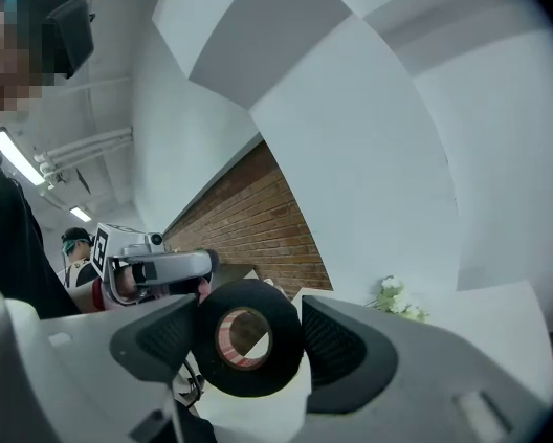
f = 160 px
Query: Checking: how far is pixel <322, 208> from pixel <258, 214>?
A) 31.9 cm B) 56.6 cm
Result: B
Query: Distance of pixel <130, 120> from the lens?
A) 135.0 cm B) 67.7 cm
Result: A
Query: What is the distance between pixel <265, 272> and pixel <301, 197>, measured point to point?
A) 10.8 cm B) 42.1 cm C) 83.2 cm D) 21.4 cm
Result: C
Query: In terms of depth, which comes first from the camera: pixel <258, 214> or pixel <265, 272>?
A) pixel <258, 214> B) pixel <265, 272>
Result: A
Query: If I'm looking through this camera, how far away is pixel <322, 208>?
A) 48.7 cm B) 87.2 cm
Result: A
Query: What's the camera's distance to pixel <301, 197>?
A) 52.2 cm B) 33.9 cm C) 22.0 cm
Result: A
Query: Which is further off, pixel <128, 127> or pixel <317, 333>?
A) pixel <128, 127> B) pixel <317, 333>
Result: A
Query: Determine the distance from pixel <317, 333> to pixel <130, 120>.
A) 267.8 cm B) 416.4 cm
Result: A
